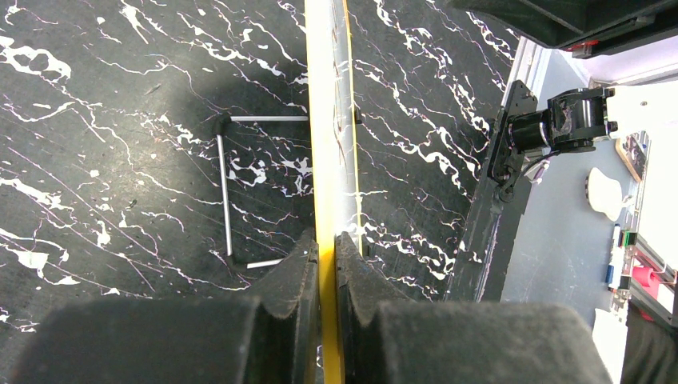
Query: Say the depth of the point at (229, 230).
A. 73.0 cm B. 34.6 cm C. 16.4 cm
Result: B
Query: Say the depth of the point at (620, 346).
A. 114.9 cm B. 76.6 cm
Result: B
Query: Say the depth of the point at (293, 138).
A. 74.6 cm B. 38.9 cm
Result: B
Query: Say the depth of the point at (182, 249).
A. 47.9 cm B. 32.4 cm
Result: B
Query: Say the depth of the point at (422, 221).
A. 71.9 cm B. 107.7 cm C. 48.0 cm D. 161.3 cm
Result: C
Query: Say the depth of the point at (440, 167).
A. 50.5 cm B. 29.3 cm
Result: A
